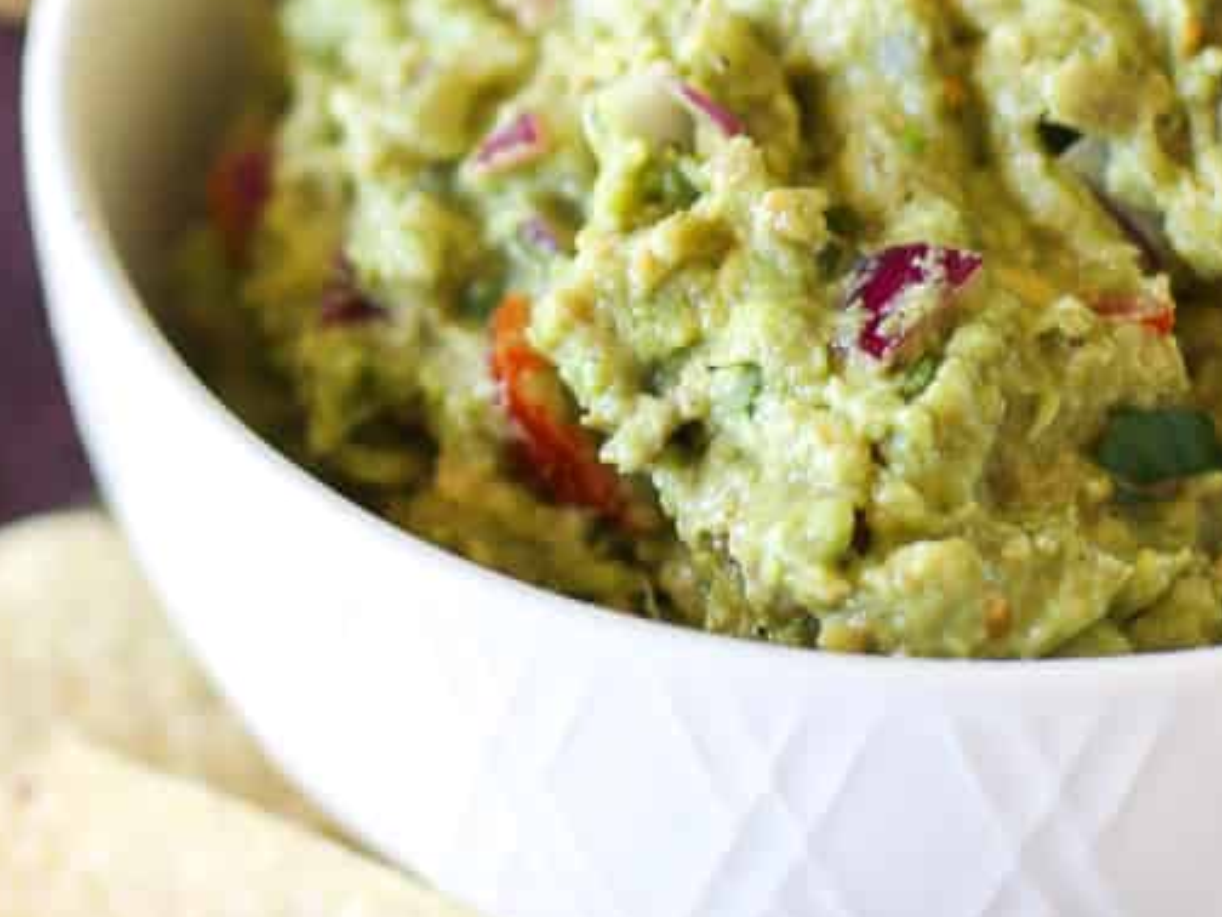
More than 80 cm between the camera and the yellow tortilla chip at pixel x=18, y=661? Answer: no
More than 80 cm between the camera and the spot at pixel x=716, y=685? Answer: no
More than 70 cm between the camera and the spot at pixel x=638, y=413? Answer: no
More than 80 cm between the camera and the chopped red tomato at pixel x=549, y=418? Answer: no
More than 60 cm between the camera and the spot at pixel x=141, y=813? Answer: no
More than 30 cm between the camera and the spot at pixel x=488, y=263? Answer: yes
